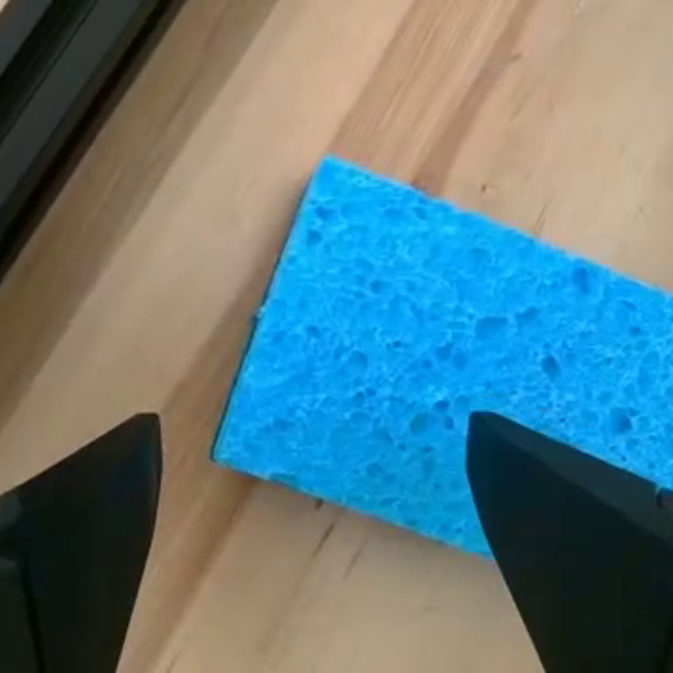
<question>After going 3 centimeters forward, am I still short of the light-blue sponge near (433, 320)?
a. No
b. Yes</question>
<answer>a</answer>
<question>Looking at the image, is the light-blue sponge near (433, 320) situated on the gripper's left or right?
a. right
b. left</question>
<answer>a</answer>
